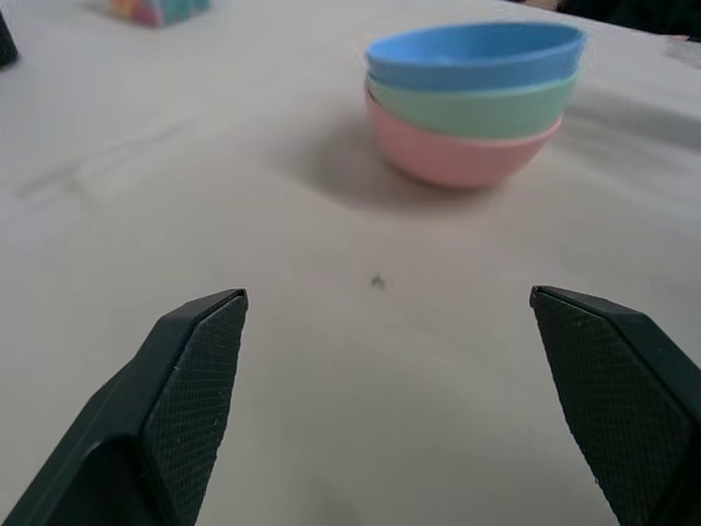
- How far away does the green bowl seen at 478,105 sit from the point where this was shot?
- 9.0 inches
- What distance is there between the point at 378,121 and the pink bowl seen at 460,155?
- 2.3 inches
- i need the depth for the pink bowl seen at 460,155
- 10.0 inches
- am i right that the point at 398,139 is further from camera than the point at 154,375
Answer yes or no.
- yes
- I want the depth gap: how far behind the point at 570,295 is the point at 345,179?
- 8.4 inches
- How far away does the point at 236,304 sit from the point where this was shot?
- 3.7 inches
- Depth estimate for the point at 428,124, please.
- 9.7 inches
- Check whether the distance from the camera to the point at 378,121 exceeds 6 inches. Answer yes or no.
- yes
